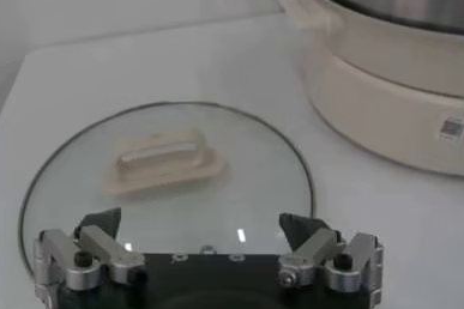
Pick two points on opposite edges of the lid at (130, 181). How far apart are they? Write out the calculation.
True size ≈ 27.6 cm
Endpoints: (31, 185), (309, 175)
Apparent size = √((309 − 31)² + (185 − 175)²) = 278 px
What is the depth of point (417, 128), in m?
0.338
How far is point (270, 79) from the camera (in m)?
0.515
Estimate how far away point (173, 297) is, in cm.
13.7
